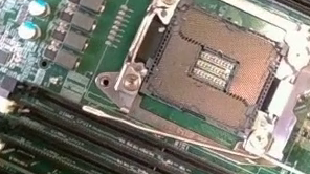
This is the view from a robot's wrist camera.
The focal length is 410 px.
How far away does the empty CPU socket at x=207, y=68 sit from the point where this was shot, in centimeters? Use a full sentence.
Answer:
The depth of the empty CPU socket at x=207, y=68 is 20.9 centimeters.
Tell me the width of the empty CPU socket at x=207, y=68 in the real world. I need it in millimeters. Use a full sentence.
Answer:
To grasp the empty CPU socket at x=207, y=68, the gripper must open about 57 millimeters.
